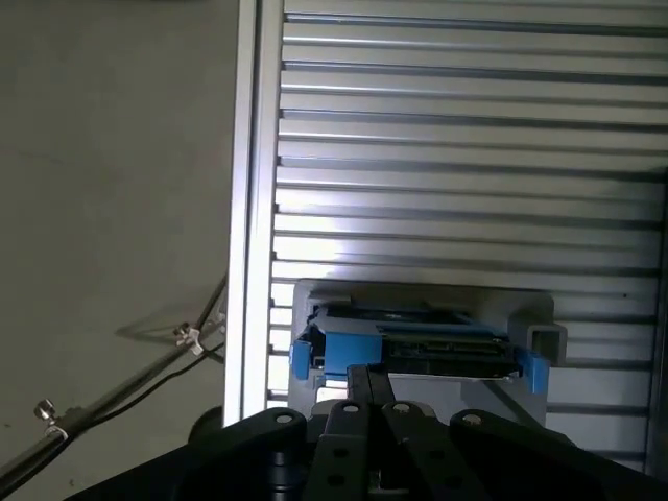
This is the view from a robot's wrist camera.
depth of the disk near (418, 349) It's 19.7cm away.
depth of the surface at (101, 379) It's 116.4cm away.
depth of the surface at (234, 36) It's 114.2cm away.
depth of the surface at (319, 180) It's 34.9cm away.
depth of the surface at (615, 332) It's 34.7cm away.
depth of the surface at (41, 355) It's 117.0cm away.
